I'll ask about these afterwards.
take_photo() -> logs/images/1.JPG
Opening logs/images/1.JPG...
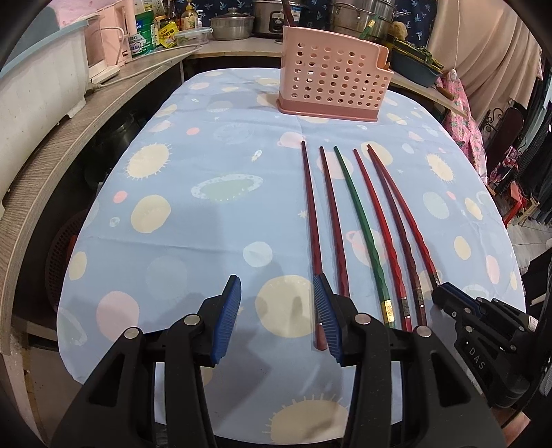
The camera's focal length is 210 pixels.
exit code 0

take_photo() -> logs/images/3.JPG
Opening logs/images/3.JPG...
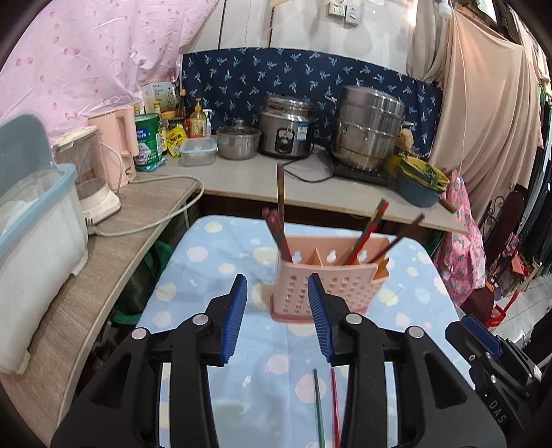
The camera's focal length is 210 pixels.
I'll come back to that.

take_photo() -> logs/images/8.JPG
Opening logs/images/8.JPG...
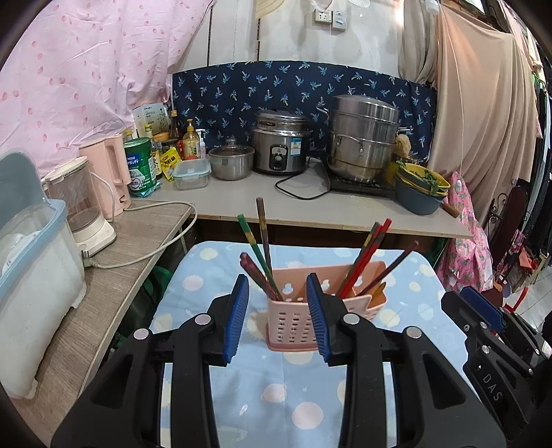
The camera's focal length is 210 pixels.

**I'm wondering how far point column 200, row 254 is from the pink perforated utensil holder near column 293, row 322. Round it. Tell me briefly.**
Best guess: 34 cm.

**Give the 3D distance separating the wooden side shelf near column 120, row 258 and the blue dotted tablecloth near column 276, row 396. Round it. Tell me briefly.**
Approximately 43 cm.

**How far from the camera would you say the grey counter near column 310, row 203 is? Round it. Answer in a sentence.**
The grey counter near column 310, row 203 sits about 69 cm away.

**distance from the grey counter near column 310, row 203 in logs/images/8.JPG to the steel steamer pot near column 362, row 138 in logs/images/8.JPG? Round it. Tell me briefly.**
That's roughly 31 cm.

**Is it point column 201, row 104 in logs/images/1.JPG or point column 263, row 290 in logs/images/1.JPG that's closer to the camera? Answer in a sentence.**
Point column 263, row 290 in logs/images/1.JPG is closer to the camera.

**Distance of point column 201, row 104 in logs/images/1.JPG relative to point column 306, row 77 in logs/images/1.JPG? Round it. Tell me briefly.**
That's roughly 19 cm.

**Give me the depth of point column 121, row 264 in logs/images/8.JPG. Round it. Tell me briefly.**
Roughly 37 cm from the viewpoint.

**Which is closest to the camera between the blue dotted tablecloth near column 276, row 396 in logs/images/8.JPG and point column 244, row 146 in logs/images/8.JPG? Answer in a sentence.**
That would be the blue dotted tablecloth near column 276, row 396 in logs/images/8.JPG.

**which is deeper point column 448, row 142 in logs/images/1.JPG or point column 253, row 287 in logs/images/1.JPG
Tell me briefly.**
Looks like point column 448, row 142 in logs/images/1.JPG.

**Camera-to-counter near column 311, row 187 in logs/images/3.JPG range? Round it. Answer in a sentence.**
The counter near column 311, row 187 in logs/images/3.JPG sits about 70 cm away.

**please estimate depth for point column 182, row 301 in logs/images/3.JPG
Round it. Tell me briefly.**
I'd estimate 35 cm.

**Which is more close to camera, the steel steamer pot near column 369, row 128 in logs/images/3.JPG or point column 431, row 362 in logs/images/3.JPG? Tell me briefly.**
Point column 431, row 362 in logs/images/3.JPG, I think.

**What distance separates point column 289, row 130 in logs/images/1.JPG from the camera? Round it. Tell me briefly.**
Its depth is about 28 cm.

